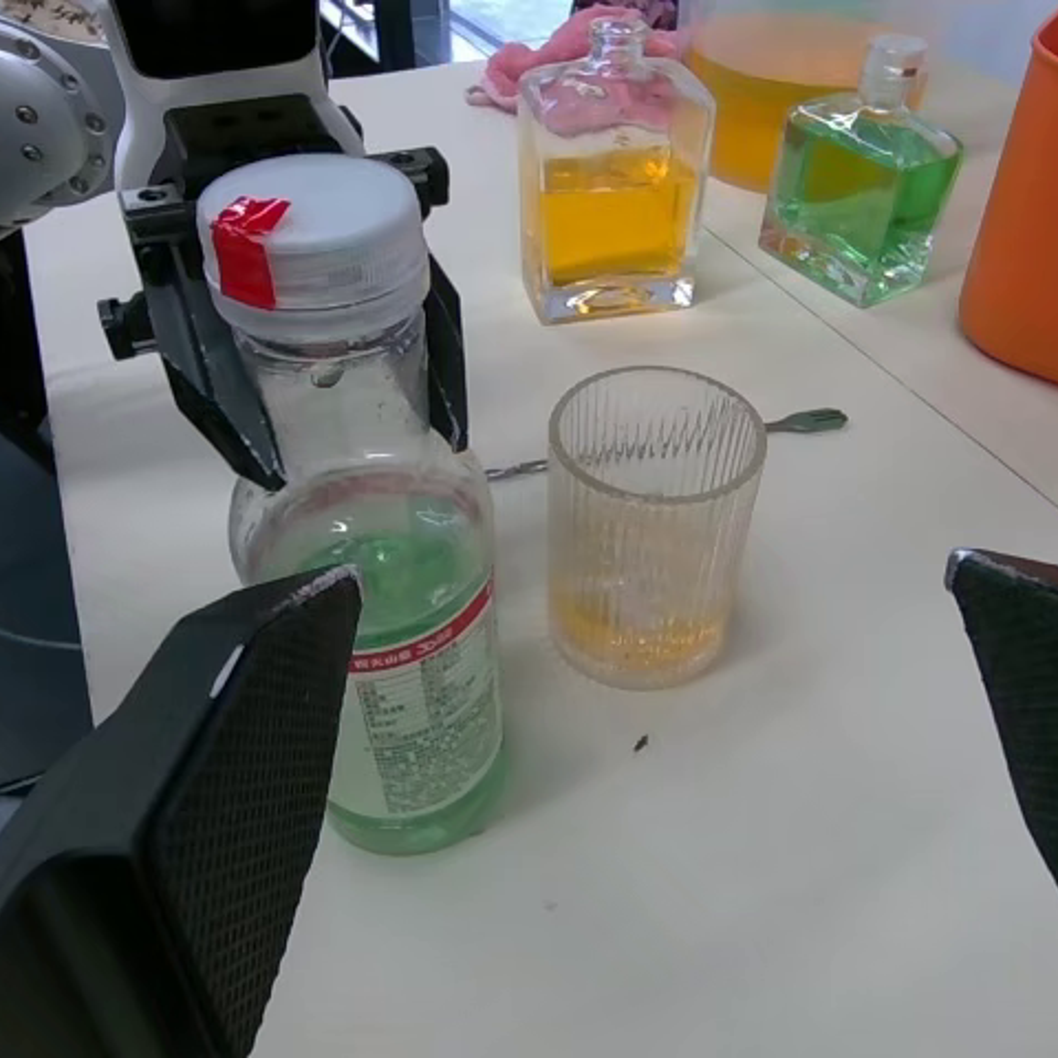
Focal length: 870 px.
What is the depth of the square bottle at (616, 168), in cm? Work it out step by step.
Physical span ≈ 9.9 cm
Endpoints: (519, 168), (708, 168)
Span in the image = 708 - 519 = 189 px
Distance from the camera = focal length × physical span / span in the image = 870 × 9.9 / 189 = 45.6 cm
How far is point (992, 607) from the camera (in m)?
0.09
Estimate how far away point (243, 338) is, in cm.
15.4
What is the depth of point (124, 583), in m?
0.34
